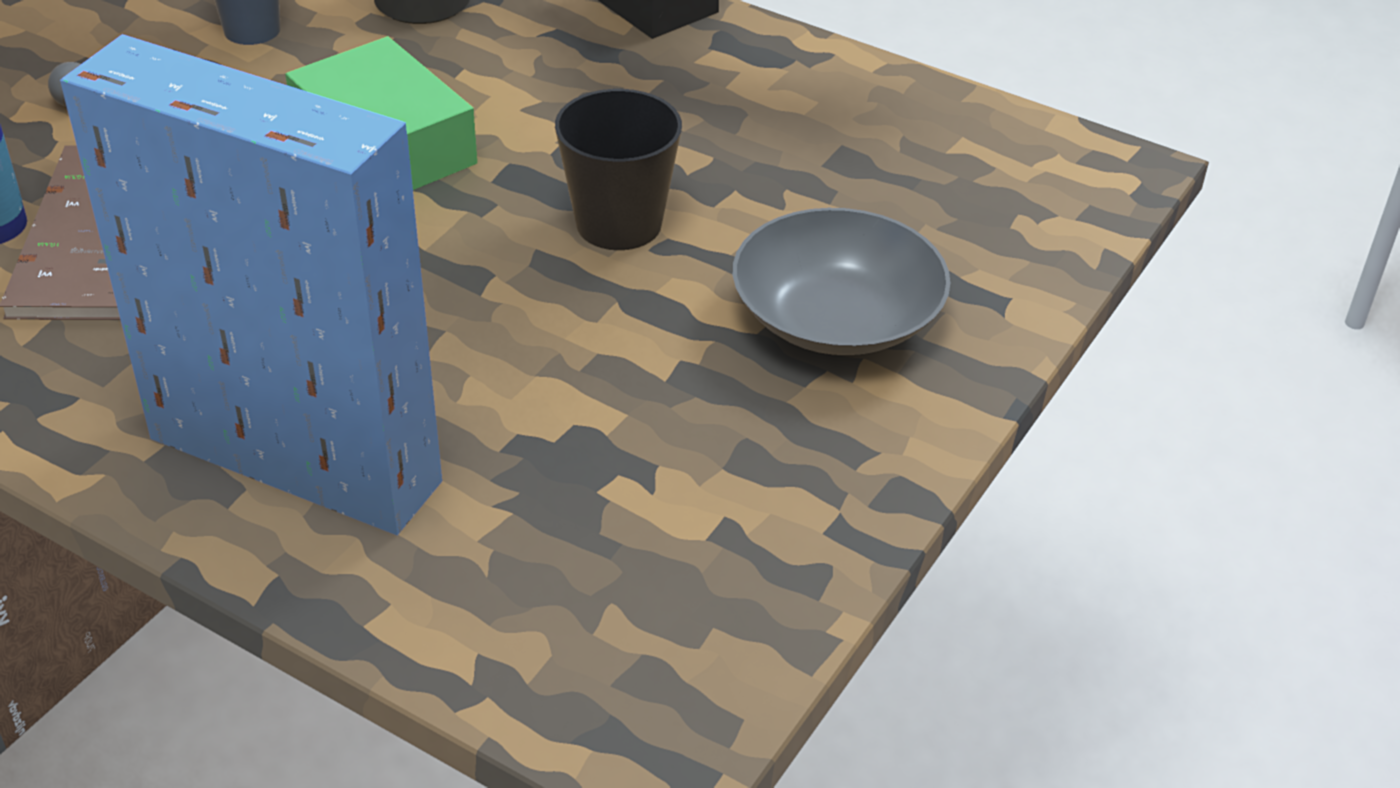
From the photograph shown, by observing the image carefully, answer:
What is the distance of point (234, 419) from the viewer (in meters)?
1.11

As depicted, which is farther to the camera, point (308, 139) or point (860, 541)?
point (860, 541)

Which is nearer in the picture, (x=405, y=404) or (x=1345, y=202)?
(x=405, y=404)

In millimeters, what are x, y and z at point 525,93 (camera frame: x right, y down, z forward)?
(-141, -243, 1468)

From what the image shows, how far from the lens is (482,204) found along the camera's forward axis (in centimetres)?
135.8

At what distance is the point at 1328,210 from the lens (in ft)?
9.30

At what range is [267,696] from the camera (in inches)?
82.38

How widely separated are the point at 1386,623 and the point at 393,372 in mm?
1584

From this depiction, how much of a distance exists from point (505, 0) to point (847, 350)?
0.55 meters

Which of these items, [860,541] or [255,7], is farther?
[255,7]

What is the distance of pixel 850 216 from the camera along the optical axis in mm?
1301

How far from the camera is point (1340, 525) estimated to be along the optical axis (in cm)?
233.6

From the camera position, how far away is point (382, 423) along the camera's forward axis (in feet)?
3.43

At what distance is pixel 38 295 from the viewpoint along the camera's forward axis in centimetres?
124.9

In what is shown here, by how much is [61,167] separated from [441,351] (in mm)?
355

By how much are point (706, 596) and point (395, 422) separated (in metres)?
0.21

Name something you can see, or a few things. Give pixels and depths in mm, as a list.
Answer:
- box (264, 276): 1008 mm
- bowl (841, 280): 1296 mm

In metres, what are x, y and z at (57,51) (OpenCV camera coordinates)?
(-0.530, -0.283, 1.496)
